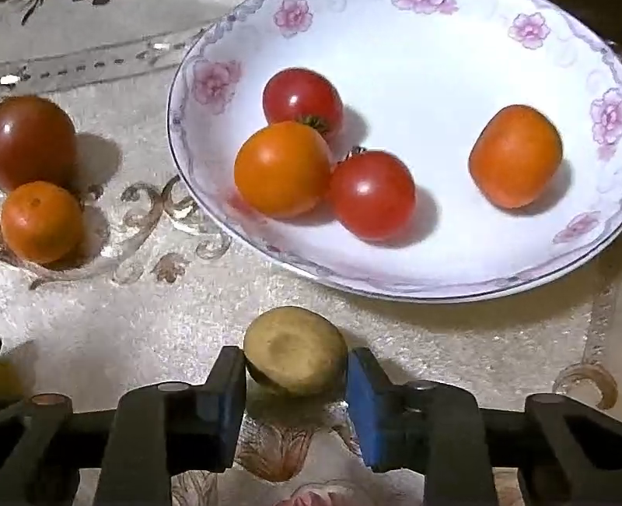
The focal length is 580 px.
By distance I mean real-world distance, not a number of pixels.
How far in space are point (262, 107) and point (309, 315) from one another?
0.10m

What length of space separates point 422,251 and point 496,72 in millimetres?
101

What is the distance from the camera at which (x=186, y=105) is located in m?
0.20

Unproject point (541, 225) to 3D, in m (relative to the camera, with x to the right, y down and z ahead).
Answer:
(0.079, -0.009, 0.186)

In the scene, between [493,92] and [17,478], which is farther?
[493,92]

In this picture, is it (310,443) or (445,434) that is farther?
(310,443)

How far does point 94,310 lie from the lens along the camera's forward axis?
0.19 metres

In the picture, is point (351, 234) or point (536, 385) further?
point (351, 234)

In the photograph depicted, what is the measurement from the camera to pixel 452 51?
0.24 meters

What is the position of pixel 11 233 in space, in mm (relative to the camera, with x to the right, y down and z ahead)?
(-108, -6, 187)

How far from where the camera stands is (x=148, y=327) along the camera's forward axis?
186 mm

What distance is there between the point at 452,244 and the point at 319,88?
0.238 ft

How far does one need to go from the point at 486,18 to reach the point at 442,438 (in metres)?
0.22

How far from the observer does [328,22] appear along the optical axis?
249mm

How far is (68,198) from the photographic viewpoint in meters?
0.20

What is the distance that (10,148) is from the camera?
0.19 m

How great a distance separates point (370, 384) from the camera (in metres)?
0.11

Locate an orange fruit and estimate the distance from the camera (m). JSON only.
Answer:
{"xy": [42, 222], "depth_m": 0.186}

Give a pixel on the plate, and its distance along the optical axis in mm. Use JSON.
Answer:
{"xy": [593, 47], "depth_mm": 209}

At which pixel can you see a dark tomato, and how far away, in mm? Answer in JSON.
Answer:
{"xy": [29, 142], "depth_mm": 193}

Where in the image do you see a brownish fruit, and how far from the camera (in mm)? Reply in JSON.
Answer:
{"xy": [295, 350], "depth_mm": 133}
